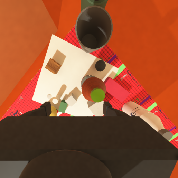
Would you say the bottle at (x=91, y=85) is less than 10 centimeters from the gripper's fingertips?
Yes
How far must I push the gripper forward so the fingertips line up with the cube at (x=71, y=100) in cm? Round it. Just the number.
15
Say the move that gets the fingers lined up with the cup at (x=93, y=28). Use cm. Round it. Just the number. Use signs: + is right and down.
(+5, -19)
If the gripper were to line up with the cube at (x=71, y=100), would it shift left or right?
left
